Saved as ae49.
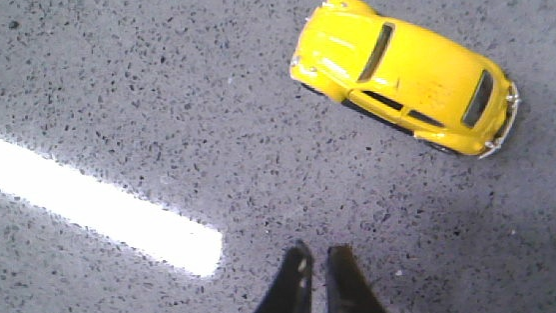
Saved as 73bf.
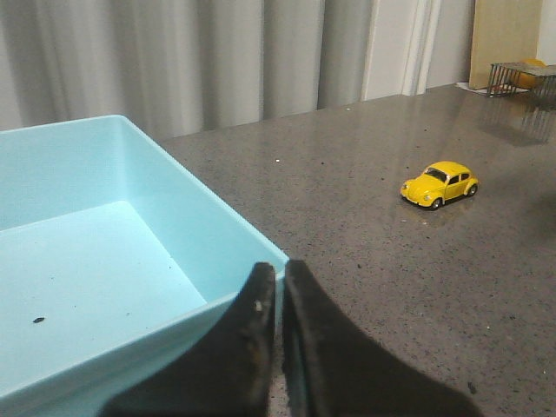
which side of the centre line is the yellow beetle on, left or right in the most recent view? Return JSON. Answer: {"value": "right"}
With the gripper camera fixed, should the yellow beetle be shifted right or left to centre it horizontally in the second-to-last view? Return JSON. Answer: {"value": "left"}
